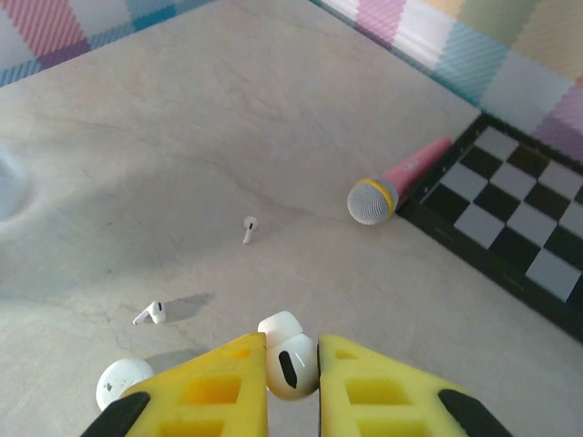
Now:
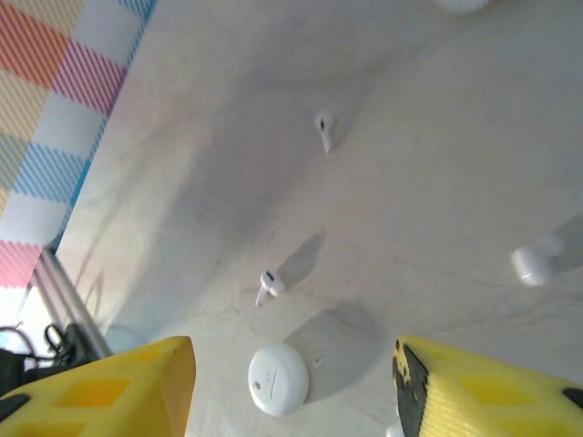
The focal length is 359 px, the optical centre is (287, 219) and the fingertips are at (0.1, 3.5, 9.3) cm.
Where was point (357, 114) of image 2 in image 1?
[274, 232]
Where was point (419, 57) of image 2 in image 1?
[322, 225]
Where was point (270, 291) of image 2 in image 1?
[153, 317]
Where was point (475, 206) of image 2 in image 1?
[312, 326]
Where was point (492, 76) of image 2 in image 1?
[350, 262]
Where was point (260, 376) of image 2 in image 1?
[116, 380]
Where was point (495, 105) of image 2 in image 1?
[345, 278]
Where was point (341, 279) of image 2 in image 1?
[211, 333]
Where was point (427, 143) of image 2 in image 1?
[304, 277]
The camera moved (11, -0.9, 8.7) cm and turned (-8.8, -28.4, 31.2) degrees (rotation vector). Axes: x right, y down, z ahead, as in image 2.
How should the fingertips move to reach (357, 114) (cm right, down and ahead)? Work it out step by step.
Same point in image 1: (274, 232)
Lens distortion: small
Without the rotation = (274, 232) rotated by (8.8, 28.4, -31.2) degrees = (449, 130)
Parallax in x = 449 - 357 = 92 px
Pixels from centre = 449 - 287 = 162 px
Depth = (focal length * move right - pixels from centre * move ahead) / parallax = (359 * 11 - 162 * 8.7) / 92 = (3949 - 1409.4) / 92 = 2539.6 / 92 = 27.6 cm
Right of the camera = (x - centre x) * depth / focal length = (357 - 287) * 27.6 / 359 = 5.4 cm
Down from the camera = (y - centre y) * depth / focal length = (114 - 219) * 27.6 / 359 = -8.1 cm
Offset = (right, down, depth) - fingertips = (5.4, -8.1, 27.6) - (0.1, 3.5, 9.3) = (5.3, -11.6, 18.3) cm
Between the fingers? no
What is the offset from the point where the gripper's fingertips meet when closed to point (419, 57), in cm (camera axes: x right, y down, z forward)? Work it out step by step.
Same point in image 1: (322, 225)
Lens distortion: small
Without the rotation = (322, 225) rotated by (8.8, 28.4, -31.2) degrees = (501, 89)
Parallax in x = 501 - 419 = 82 px
Pixels from centre = 501 - 287 = 214 px
Depth = (focal length * move right - pixels from centre * move ahead) / parallax = (359 * 11 - 214 * 8.7) / 82 = (3949 - 1861.8) / 82 = 2087.2 / 82 = 25.5 cm
Right of the camera ~ 9.5 cm
Down from the camera ~ -11.6 cm
Offset = (right, down, depth) - fingertips = (9.5, -11.6, 25.5) - (0.1, 3.5, 9.3) = (9.4, -15.1, 16.2) cm
Between the fingers? no
